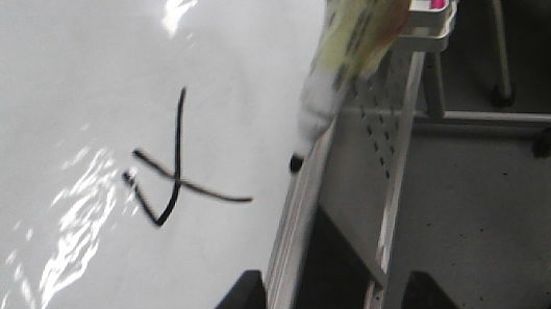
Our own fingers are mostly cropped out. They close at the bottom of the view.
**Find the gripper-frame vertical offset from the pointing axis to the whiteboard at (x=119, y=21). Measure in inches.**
1.8 up

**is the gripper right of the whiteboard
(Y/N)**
Y

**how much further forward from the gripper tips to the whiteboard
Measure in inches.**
7.2

